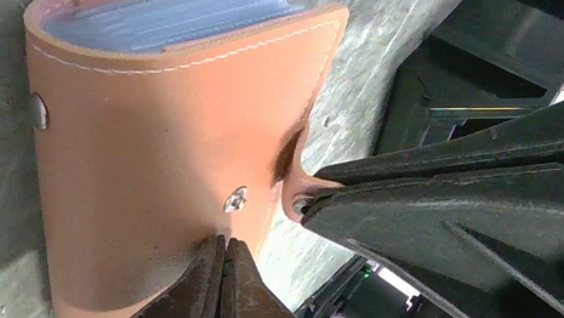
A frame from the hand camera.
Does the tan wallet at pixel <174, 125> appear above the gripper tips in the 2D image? yes
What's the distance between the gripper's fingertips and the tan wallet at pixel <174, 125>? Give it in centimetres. 5.4
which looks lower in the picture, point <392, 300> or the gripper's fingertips point <392, 300>
